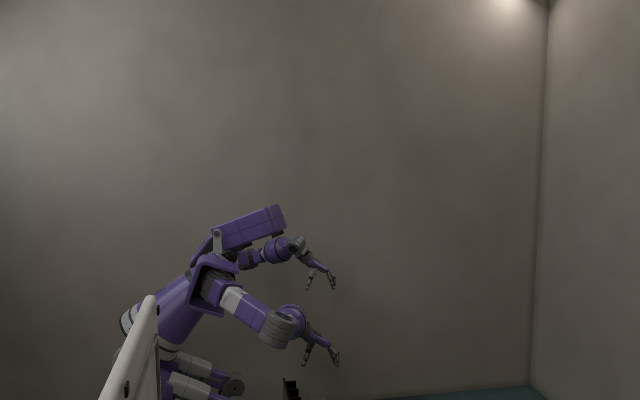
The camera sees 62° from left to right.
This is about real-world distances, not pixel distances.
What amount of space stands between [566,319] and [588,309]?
0.626ft

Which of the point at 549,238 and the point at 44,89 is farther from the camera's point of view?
the point at 549,238

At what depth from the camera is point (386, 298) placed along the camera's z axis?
2842mm

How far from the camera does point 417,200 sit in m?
2.80

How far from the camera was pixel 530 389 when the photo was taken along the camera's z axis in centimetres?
301.0

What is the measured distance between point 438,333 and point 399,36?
5.220ft

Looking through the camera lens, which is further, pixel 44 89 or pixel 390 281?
pixel 390 281

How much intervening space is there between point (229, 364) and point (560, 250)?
5.916ft

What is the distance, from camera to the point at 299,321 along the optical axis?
5.696 feet

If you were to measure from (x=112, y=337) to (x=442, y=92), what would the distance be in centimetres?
205.9

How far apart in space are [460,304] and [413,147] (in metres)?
0.91

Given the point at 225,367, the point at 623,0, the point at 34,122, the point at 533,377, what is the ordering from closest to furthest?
1. the point at 623,0
2. the point at 34,122
3. the point at 225,367
4. the point at 533,377

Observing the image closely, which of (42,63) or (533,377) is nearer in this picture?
(42,63)

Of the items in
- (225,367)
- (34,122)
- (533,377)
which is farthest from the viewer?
(533,377)

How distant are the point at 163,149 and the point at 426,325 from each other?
65.21 inches

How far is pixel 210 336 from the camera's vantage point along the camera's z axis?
2699 mm

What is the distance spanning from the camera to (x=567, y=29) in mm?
2649

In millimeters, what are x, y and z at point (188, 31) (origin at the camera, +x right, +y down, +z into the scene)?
(-614, -787, 2489)

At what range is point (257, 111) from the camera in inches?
102.11

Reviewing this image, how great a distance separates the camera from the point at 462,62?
2745 mm

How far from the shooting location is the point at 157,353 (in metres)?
1.36

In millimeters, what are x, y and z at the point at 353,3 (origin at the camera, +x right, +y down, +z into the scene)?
(164, -961, 2607)

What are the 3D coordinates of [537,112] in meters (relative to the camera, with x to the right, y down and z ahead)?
(1.165, -0.469, 2.855)
